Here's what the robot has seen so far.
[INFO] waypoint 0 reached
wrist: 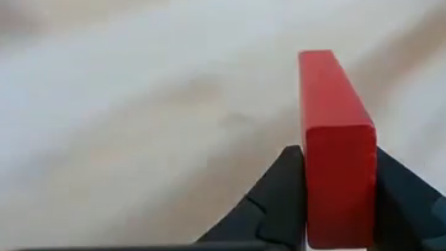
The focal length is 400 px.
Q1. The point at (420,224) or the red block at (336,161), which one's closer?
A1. The point at (420,224)

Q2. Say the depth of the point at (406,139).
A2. 31.7 cm

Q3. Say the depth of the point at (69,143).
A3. 19.8 cm

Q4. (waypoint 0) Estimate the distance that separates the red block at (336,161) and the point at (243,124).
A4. 16.2 cm

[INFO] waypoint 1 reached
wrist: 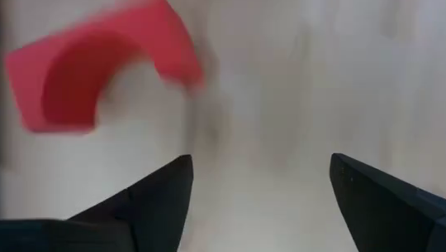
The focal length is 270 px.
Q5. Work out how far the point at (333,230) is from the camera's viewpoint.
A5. 12.8 cm

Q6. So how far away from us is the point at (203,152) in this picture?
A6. 12.9 cm

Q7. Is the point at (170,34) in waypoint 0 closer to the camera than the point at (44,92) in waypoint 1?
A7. No

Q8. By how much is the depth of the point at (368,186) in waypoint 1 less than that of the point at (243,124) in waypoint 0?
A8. 16.6 cm

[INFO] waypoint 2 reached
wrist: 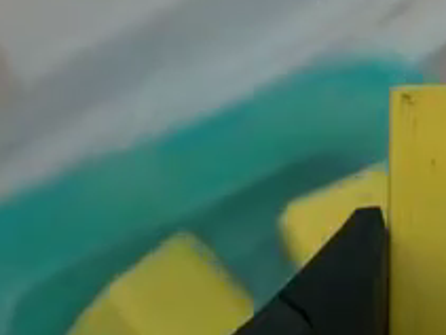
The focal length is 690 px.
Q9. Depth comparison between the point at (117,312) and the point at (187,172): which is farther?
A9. The point at (187,172)

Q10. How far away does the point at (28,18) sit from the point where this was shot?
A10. 21.4 cm

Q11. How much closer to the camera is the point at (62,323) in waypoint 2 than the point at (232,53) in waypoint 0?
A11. 4.3 cm

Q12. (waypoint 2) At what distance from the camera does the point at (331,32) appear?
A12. 20.9 cm

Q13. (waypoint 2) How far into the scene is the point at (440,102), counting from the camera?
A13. 10.0 cm

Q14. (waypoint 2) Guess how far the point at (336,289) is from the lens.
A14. 7.8 cm

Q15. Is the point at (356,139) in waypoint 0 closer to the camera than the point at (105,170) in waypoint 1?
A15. Yes

